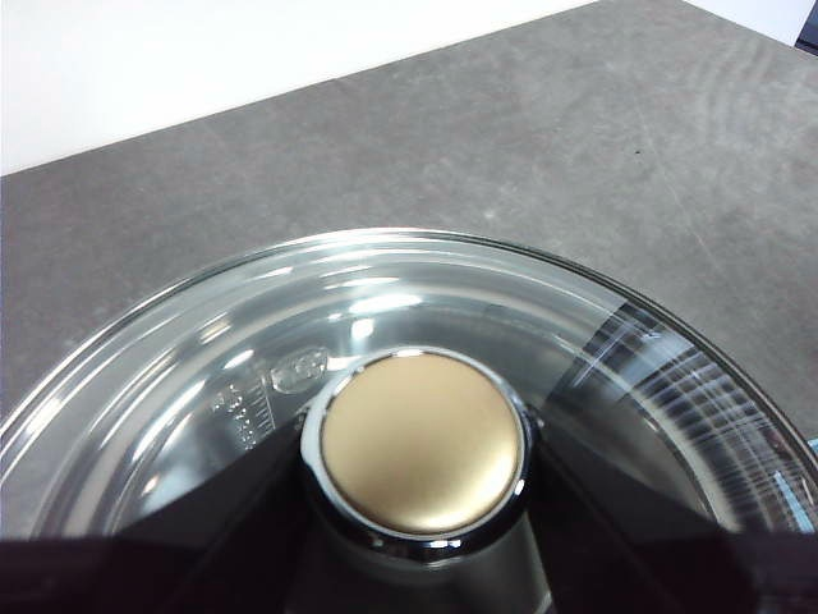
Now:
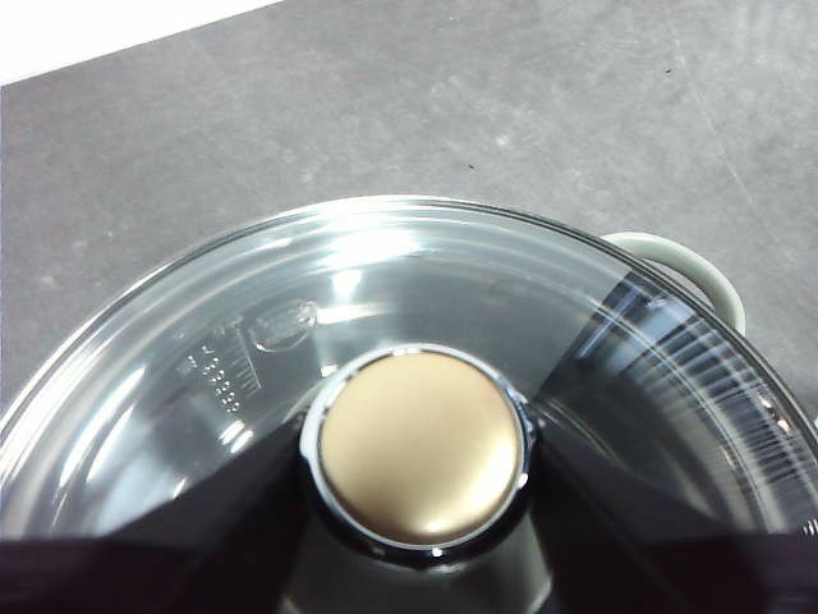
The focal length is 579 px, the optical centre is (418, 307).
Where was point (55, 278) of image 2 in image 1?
[78, 341]
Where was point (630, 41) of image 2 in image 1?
[602, 126]
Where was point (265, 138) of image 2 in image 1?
[273, 214]
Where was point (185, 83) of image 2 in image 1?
[200, 165]
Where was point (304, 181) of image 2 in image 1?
hidden
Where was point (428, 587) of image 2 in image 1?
moved
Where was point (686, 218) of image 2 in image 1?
[660, 282]
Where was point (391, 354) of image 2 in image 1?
moved
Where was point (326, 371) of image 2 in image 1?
hidden
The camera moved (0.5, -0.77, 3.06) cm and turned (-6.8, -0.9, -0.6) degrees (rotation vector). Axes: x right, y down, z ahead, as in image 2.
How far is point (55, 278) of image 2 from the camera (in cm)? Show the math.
Match in image 1: (78, 341)
Lens distortion: small
With the camera's turn undone = (78, 341) rotated by (6.8, 0.9, 0.6) degrees = (90, 269)
Disparity in x = 90 - 55 = 35 px
Pixels from centre = 90 - 418 = -328 px
Depth = (focal length · move right - pixels from centre · move ahead) / disparity = (579 · 0.5 - (-328) · 3.06) / 35 = (289.5 - (-1003.68)) / 35 = 1293.18 / 35 = 36.9 cm
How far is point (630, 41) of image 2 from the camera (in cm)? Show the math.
Match in image 1: (602, 126)
Lens distortion: small
With the camera's turn undone = (602, 126) rotated by (6.8, 0.9, 0.6) degrees = (623, 48)
Disparity in x = 623 - 630 = -7 px, too small to triangulate
Estimated depth ≈ 54.4 cm
